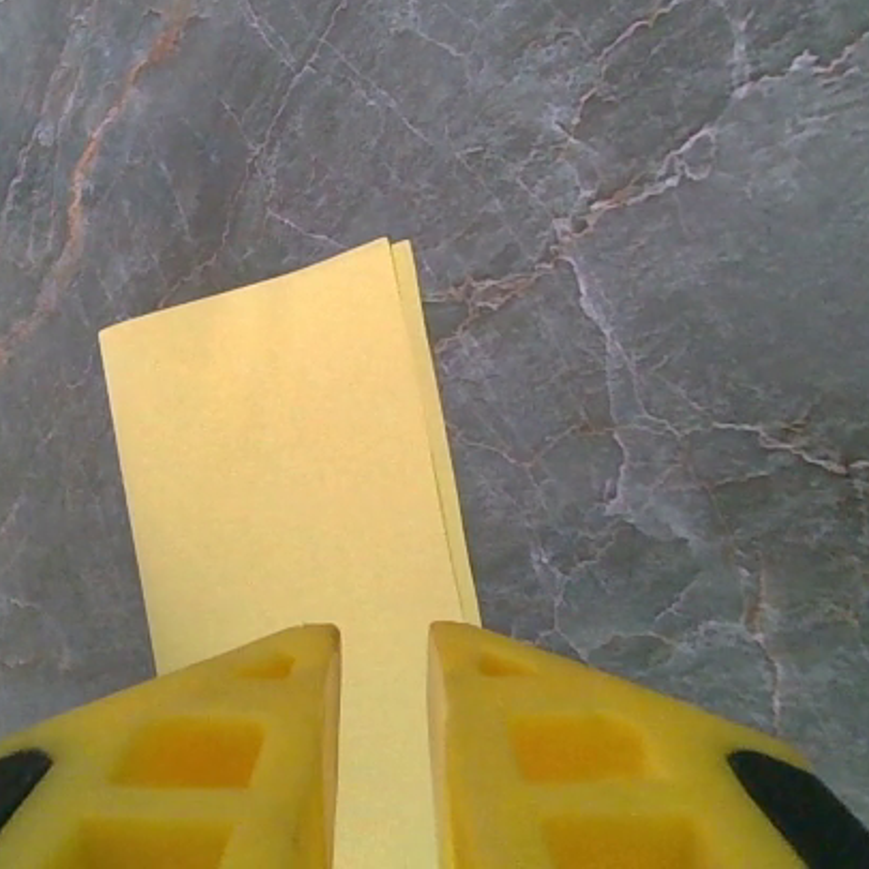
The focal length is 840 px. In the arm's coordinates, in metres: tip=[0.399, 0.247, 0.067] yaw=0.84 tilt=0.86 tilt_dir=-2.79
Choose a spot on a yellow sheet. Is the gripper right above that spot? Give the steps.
Yellow sheet: at (277, 409)
Where the gripper would land: (610, 560)
Error right in the picture ≈ -0.078 m
Error up in the picture ≈ 0.015 m
Picture right, in the arm's axes = (cos(yaw), sin(yaw)) = (cos(0.84), sin(0.84)) = (0.667, 0.745)
Picture up, in the arm's axes = (-sin(yaw), cos(yaw)) = (-0.745, 0.667)
Move = error right · picture right + error up · picture up = -0.078 · (0.667, 0.745) + 0.015 · (-0.745, 0.667) = (-0.063, -0.048) m
Goal = tip + move = (0.399, 0.247) + (-0.063, -0.048) = (0.336, 0.199) m
Distance to move = √((-0.063)² + (-0.048)²) = 0.079 m
Lined up (within 0.02 m)? 0.079 ≥ 0.02, so no
